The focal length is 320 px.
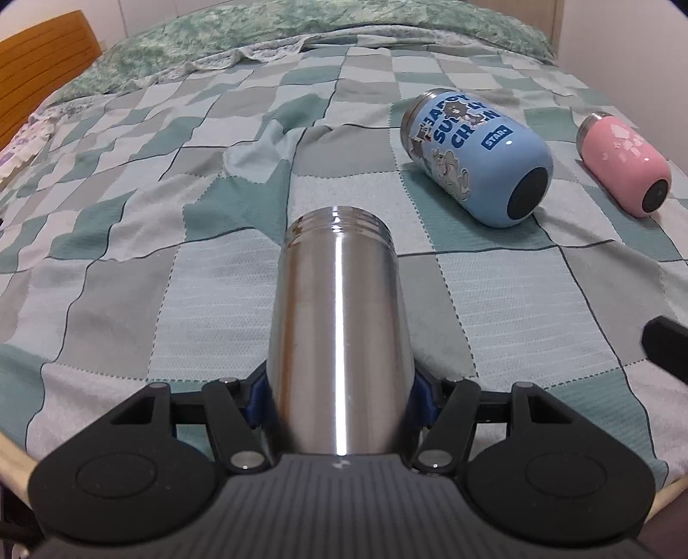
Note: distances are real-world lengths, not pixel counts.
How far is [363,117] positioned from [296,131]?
0.303ft

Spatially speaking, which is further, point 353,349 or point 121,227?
point 121,227

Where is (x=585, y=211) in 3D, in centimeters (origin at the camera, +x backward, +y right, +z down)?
(-22.3, 21.8, -6.9)

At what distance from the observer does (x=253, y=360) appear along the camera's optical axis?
0.532ft

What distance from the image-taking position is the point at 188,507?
4.2 centimetres

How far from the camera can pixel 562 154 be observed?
293 mm

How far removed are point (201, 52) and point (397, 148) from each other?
0.81 m

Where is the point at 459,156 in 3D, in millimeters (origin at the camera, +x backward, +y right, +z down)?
(-194, 79, -88)

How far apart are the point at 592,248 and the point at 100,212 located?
45.4 centimetres

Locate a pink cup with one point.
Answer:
[624,164]

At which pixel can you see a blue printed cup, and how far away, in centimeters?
(477, 155), 18.2 centimeters

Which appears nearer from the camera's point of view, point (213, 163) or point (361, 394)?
point (361, 394)

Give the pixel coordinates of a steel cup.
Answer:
(340, 327)

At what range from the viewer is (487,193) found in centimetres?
18.8

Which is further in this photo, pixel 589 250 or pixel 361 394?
pixel 589 250

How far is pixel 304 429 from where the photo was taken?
0.314 ft

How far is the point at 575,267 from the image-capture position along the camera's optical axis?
7.39 inches

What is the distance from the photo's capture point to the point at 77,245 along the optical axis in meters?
0.22

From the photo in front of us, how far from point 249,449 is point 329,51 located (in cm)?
77.8

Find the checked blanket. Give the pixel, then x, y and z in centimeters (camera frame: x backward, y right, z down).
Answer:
(151, 301), at (-18.6, -12.6, 0.9)

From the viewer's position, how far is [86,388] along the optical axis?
0.14m
